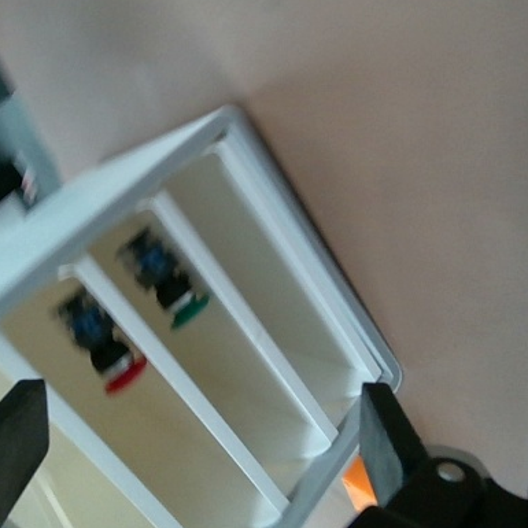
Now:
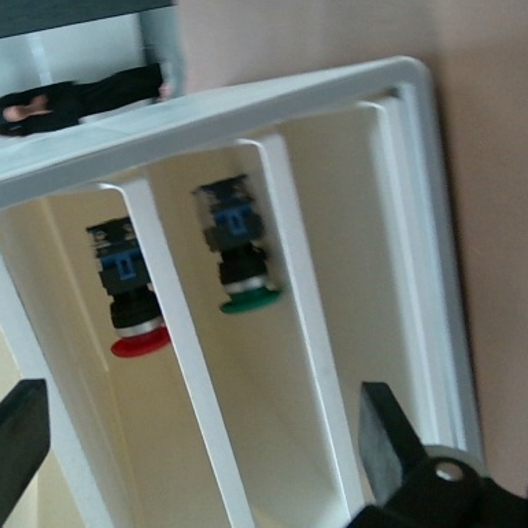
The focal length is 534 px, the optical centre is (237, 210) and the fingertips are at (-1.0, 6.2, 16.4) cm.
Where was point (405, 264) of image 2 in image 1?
[282, 243]
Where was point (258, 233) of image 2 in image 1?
[175, 262]
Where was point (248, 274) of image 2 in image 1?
[179, 294]
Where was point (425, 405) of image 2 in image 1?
[343, 340]
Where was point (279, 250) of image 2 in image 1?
[194, 268]
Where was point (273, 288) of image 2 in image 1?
[201, 296]
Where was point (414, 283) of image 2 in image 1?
[293, 253]
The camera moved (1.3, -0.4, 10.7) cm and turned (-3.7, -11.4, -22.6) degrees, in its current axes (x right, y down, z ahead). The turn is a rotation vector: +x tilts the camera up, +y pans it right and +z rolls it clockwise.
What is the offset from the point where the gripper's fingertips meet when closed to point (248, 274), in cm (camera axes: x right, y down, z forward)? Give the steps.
In image 1: (179, 294)
Lens distortion: small
Without the rotation = (179, 294) rotated by (3.7, 11.4, 22.6) degrees = (262, 252)
Shift in y = 252 - 274 = -22 px
Pixels from centre = 252 - 210 = 42 px
Depth = (focal length * move down - pixels from centre * move ahead) / shift = (534 * (-0.4) - 42 * 10.7) / (-22) = (-213.6 - 449.4) / (-22) = -663 / (-22) = 30.1 cm
Right of the camera = (x - centre x) * depth / focal length = (248 - 237) * 30.1 / 534 = 0.6 cm
Down from the camera = (y - centre y) * depth / focal length = (274 - 210) * 30.1 / 534 = 3.6 cm
From the fingertips = (right, down, depth) - fingertips = (0.6, 3.6, 30.1) - (-1.0, 6.2, 16.4) = (1.6, -2.6, 13.7) cm
Between the fingers? no
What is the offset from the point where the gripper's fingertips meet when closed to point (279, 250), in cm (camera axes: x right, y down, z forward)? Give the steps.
In image 1: (194, 268)
Lens distortion: small
Without the rotation = (194, 268) rotated by (3.7, 11.4, 22.6) degrees = (286, 234)
Shift in y = 234 - 250 = -16 px
Pixels from centre = 234 - 210 = 24 px
Depth = (focal length * move down - pixels from centre * move ahead) / shift = (534 * (-0.4) - 24 * 10.7) / (-16) = (-213.6 - 256.8) / (-16) = -470.4 / (-16) = 29.4 cm
Right of the camera = (x - centre x) * depth / focal length = (279 - 237) * 29.4 / 534 = 2.3 cm
Down from the camera = (y - centre y) * depth / focal length = (250 - 210) * 29.4 / 534 = 2.2 cm
From the fingertips = (right, down, depth) - fingertips = (2.3, 2.2, 29.4) - (-1.0, 6.2, 16.4) = (3.3, -4.0, 13.0) cm
Between the fingers? no
